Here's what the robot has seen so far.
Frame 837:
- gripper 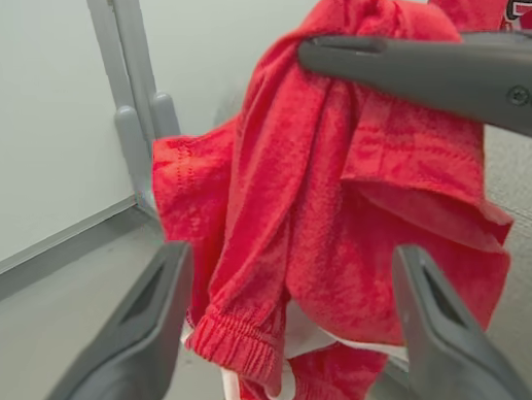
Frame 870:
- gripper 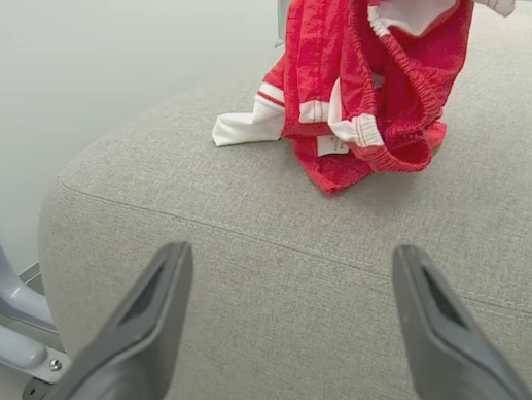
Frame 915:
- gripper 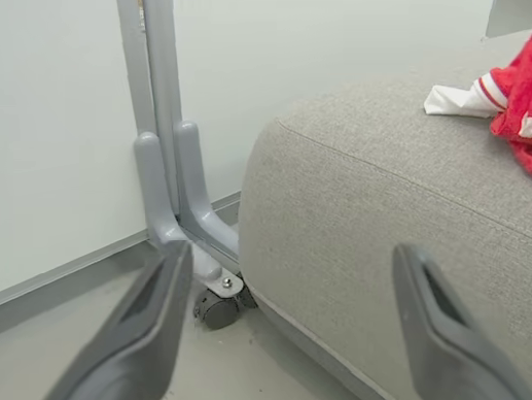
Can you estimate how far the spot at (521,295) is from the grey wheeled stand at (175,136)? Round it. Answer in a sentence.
Between the grey wheeled stand at (175,136) and the spot at (521,295), the distance is 55 cm.
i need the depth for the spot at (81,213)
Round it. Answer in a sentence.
The picture puts the spot at (81,213) at a depth of 72 cm.
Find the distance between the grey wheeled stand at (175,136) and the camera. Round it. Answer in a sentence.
Looking through the camera, the grey wheeled stand at (175,136) is about 78 cm away.
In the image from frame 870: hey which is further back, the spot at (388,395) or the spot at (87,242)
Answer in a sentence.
Comparing the spot at (87,242) and the spot at (388,395), the more distant object is the spot at (87,242).
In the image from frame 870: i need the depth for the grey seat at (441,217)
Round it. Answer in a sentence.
The picture puts the grey seat at (441,217) at a depth of 36 cm.
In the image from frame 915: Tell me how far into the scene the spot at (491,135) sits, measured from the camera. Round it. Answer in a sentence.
The spot at (491,135) appears at a camera distance of 45 cm.
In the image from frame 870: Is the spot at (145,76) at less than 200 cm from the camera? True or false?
true
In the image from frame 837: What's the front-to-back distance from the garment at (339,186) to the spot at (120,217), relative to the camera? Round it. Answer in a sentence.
From the camera, the spot at (120,217) is more distant than the garment at (339,186) by 79 cm.
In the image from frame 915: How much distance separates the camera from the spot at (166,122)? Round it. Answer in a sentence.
From the lens, the spot at (166,122) is about 77 cm away.
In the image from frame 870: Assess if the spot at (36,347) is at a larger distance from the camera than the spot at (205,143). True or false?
true
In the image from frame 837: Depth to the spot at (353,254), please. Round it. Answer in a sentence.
From where the picture was taken, the spot at (353,254) is about 17 cm away.
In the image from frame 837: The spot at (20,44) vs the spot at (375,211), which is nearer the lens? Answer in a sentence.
In the depth comparison of the spot at (20,44) and the spot at (375,211), the closer one is the spot at (375,211).
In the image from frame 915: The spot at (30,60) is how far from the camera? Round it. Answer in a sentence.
The picture puts the spot at (30,60) at a depth of 61 cm.
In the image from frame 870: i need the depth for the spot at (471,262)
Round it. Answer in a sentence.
The spot at (471,262) sits 34 cm from the camera.
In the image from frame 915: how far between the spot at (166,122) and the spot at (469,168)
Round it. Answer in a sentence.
The distance separating the spot at (166,122) and the spot at (469,168) is roughly 48 cm.
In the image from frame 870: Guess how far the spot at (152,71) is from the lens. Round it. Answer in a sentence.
The depth of the spot at (152,71) is 98 cm.
